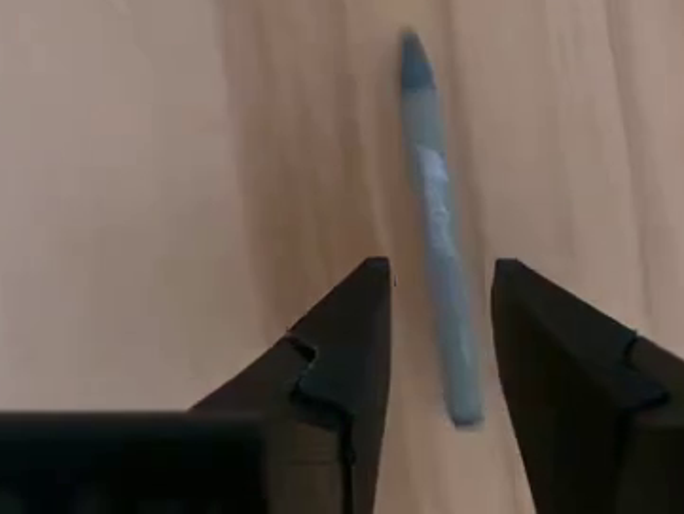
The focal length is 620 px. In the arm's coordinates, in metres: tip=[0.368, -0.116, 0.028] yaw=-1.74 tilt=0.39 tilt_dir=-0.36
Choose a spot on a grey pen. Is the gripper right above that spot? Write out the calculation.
Grey pen: at (434, 228)
Where the gripper would land: (426, 264)
Gap right in the picture ≈ 0.002 m
Gap up in the picture ≈ 0.007 m
Picture right, in the arm's axes = (cos(yaw), sin(yaw)) = (cos(-1.74), sin(-1.74)) = (-0.168, -0.986)
Picture up, in the arm's axes = (-sin(yaw), cos(yaw)) = (0.986, -0.168)
Move = gap right × picture right + gap up × picture up = 0.002 × (-0.168, -0.986) + 0.007 × (0.986, -0.168) = (0.007, -0.003) m
New position = tip + move = (0.368, -0.116) + (0.007, -0.003) = (0.375, -0.119) m
Length of the move = √(0.007² + (-0.003)²) = 0.008 m
Lined up (within 0.02 m)? 0.008 < 0.02, so yes
